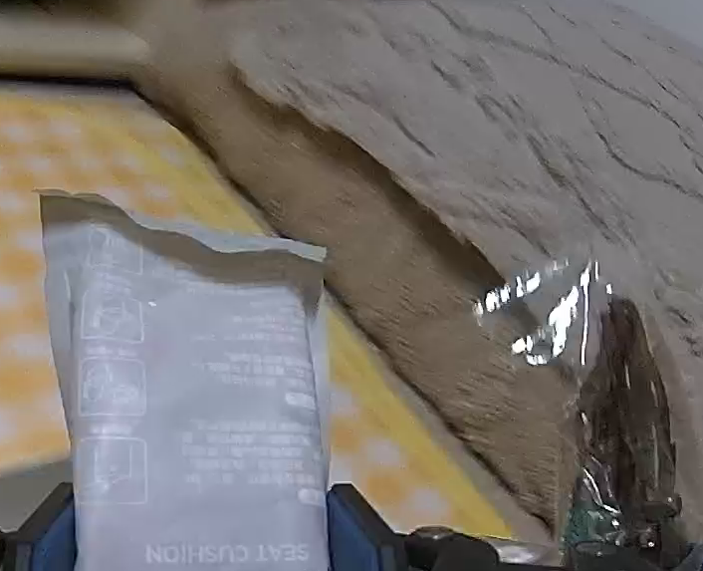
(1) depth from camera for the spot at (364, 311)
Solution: It's roughly 49.3 cm from the lens.
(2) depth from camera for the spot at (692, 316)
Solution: It's roughly 40.0 cm from the lens.
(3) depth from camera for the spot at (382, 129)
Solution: It's roughly 47.3 cm from the lens.
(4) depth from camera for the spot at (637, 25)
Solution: It's roughly 58.1 cm from the lens.
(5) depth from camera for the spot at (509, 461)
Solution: It's roughly 43.9 cm from the lens.
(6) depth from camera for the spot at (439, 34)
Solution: It's roughly 48.6 cm from the lens.
